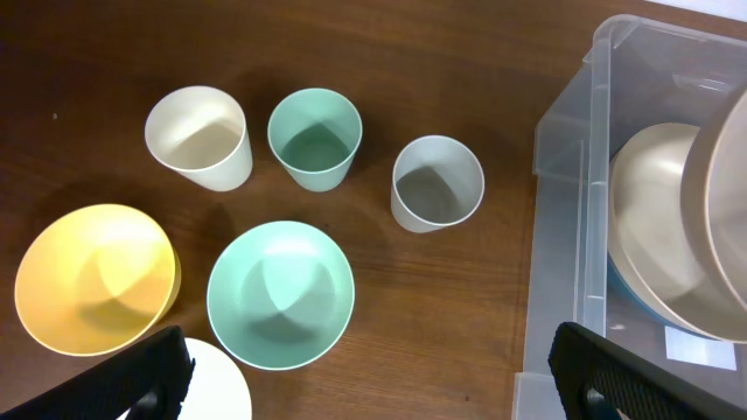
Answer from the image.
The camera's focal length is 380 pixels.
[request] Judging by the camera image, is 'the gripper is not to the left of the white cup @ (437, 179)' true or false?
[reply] false
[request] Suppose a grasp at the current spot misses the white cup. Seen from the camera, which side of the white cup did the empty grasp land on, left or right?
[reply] left
